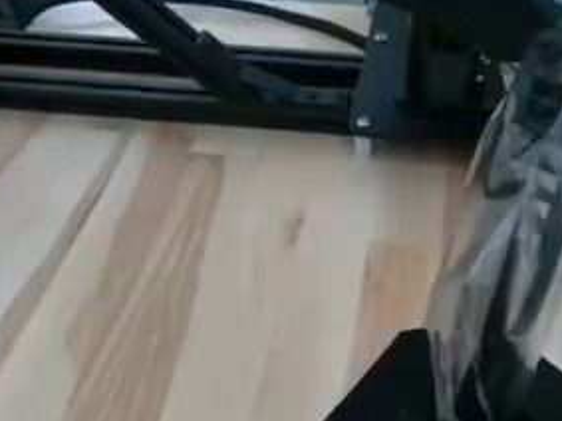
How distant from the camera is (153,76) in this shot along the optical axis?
50.6cm

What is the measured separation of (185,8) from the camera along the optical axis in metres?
0.586

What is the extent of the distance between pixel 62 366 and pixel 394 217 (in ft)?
0.666

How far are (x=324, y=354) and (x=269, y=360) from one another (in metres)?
0.029

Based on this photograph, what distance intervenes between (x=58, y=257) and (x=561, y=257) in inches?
14.54

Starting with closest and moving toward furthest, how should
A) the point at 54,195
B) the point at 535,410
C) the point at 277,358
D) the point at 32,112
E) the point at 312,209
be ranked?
1. the point at 535,410
2. the point at 277,358
3. the point at 312,209
4. the point at 54,195
5. the point at 32,112

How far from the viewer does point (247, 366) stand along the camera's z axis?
33.7cm

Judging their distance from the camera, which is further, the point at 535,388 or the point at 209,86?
the point at 209,86

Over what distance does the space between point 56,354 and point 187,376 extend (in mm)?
72

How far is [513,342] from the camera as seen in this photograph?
0.242 feet

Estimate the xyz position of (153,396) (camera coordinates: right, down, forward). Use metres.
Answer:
(-0.062, 0.093, 0.331)

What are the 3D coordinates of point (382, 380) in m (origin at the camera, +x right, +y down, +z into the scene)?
(0.013, 0.022, 0.082)

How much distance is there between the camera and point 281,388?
32.5cm

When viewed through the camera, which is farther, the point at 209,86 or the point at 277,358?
the point at 209,86

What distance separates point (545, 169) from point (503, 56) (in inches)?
1.45

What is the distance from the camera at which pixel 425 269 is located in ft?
1.201

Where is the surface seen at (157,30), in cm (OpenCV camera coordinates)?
(-7.6, -11.4, 43.8)

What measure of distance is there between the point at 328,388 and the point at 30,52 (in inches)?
14.44

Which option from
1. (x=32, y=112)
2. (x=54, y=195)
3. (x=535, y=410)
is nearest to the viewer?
(x=535, y=410)

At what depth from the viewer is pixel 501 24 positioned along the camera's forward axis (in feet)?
0.341

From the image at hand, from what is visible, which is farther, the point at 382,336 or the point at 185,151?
the point at 185,151

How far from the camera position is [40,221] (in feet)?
1.407

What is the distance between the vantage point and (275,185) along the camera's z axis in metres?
0.430
